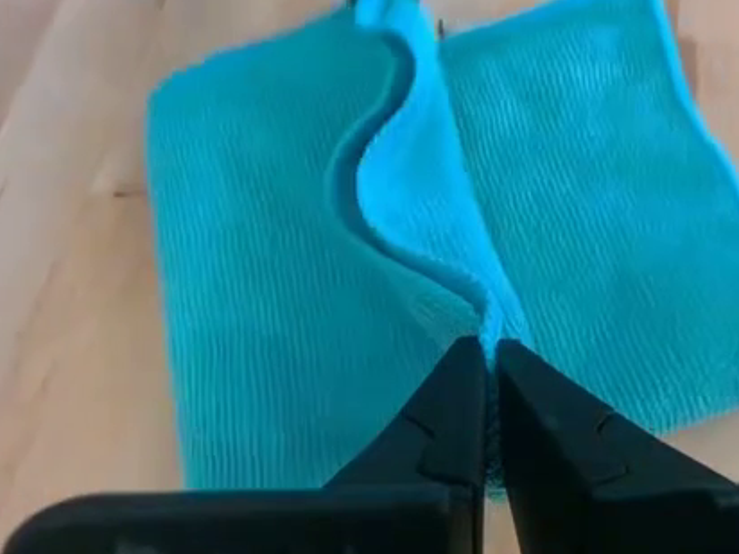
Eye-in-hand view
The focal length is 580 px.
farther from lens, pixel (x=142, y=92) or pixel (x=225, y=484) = pixel (x=142, y=92)
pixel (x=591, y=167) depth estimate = 16 centimeters
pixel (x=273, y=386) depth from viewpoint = 16 centimeters
